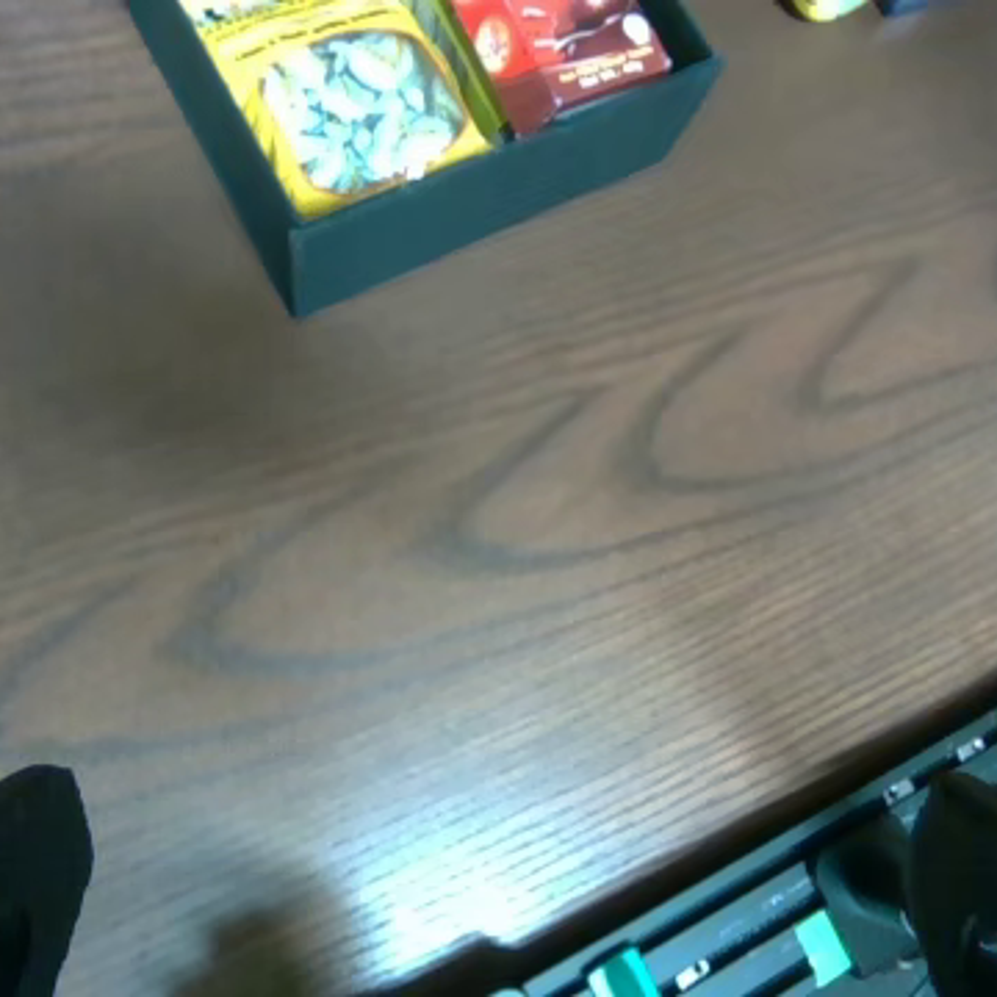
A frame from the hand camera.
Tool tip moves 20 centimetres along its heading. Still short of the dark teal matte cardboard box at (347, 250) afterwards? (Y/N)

Y

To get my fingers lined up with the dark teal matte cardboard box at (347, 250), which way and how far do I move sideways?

5.8 centimetres to the left to line up with the dark teal matte cardboard box at (347, 250).

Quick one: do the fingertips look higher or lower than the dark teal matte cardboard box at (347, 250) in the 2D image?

The fingertips are lower in the 2D image.

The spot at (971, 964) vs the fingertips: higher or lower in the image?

In the image, the spot at (971, 964) appears lower than the fingertips.

